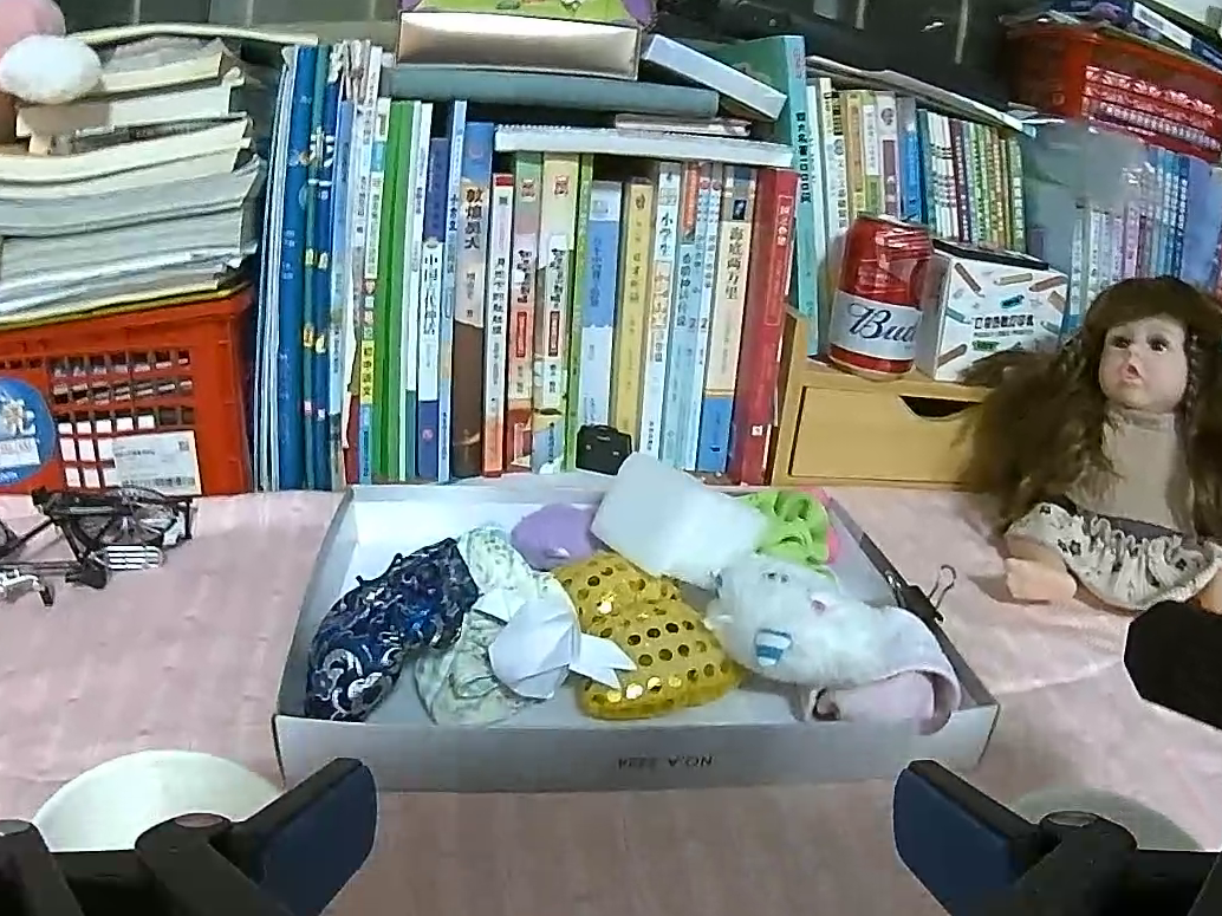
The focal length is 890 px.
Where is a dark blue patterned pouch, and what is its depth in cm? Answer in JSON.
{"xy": [388, 628], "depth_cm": 33.0}
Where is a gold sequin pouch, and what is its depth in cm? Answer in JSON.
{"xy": [648, 628], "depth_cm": 38.5}
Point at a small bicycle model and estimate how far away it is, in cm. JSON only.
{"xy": [51, 545], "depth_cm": 45.3}
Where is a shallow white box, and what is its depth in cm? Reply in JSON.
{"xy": [624, 752], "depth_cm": 33.3}
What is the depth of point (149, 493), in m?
0.50
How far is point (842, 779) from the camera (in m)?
0.36
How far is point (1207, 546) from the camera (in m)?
0.49
